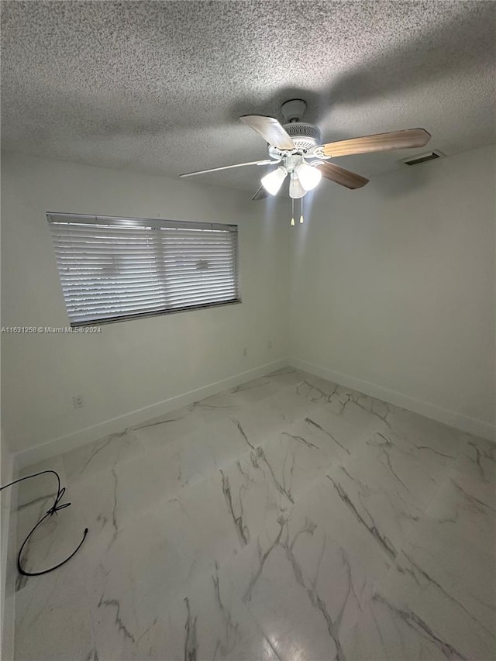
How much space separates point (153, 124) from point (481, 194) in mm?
2308

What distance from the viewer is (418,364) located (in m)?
2.51

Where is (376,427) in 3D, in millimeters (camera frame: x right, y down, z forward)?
(1155, 872, 2391)

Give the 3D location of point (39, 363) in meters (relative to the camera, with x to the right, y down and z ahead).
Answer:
(-1.59, 0.25, 2.02)

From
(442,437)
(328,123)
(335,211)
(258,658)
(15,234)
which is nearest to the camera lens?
(258,658)

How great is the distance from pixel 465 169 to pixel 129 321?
2950mm

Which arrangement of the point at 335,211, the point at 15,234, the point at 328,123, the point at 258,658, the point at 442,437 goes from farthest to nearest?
the point at 335,211 → the point at 442,437 → the point at 15,234 → the point at 328,123 → the point at 258,658

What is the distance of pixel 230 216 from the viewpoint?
9.16ft

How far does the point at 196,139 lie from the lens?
1623 mm

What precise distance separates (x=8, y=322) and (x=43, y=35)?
5.56 feet

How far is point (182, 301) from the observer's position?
268 cm

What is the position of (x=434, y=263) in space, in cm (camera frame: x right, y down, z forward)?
(159, -57, 227)

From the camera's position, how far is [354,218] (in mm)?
2693

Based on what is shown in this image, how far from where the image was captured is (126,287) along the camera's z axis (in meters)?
2.34

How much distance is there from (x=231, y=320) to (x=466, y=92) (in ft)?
7.85

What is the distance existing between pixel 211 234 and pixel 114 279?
1.07 meters

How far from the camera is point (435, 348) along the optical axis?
2385 millimetres

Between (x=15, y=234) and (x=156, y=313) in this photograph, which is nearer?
(x=15, y=234)

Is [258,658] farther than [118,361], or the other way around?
[118,361]

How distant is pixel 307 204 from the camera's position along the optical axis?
3029 millimetres

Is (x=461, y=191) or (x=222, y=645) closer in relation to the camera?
(x=222, y=645)

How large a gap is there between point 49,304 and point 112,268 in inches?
21.2

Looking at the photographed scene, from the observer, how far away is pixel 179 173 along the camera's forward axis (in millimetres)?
2234
